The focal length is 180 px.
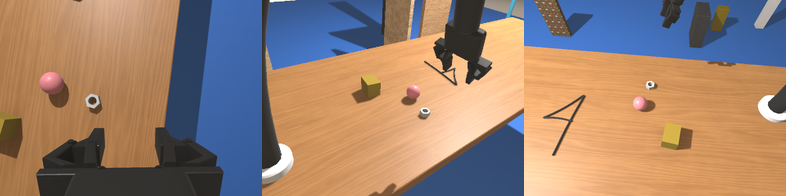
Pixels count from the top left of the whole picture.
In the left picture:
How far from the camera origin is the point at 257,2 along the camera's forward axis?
1.079 metres

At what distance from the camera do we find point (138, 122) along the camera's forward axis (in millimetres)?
353

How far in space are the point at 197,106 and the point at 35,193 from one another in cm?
93.4

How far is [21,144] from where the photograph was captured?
1.209ft

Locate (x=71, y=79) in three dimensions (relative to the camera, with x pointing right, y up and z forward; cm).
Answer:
(-12.0, 3.8, 36.7)

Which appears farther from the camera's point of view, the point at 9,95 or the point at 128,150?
the point at 9,95

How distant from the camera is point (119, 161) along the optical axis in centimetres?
35.2

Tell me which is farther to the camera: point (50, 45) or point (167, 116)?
point (167, 116)

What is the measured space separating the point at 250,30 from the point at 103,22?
3.507 feet

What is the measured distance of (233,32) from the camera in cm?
108.1

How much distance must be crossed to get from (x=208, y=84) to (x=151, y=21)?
0.835m

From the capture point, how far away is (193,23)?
3.615 ft

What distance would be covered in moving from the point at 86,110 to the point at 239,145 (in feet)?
3.365

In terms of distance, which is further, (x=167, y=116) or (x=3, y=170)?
(x=167, y=116)

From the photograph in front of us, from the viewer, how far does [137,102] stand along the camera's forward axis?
0.355 meters

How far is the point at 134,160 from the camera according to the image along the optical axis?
1.148 ft

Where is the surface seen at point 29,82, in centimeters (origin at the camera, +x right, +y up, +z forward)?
(-20.9, 3.2, 37.3)
